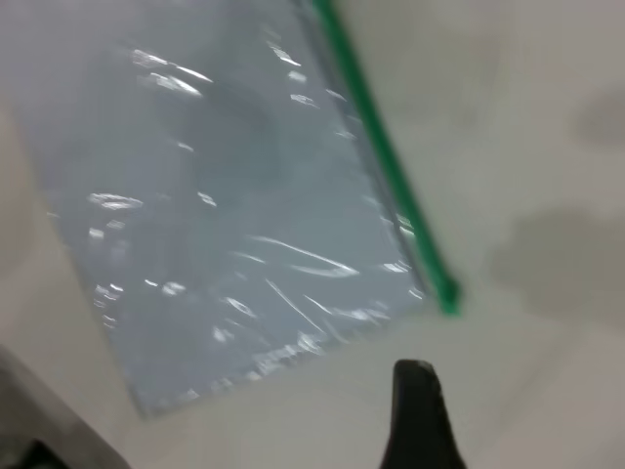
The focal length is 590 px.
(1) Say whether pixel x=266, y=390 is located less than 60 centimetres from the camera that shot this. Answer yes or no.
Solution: Yes
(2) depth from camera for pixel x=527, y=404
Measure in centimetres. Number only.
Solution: 33.6
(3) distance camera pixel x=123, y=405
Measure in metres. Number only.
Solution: 0.430
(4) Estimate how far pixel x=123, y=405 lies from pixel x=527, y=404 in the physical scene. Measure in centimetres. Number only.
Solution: 27.4
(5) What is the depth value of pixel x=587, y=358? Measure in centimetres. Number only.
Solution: 32.1
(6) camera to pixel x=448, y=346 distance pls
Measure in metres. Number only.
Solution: 0.345
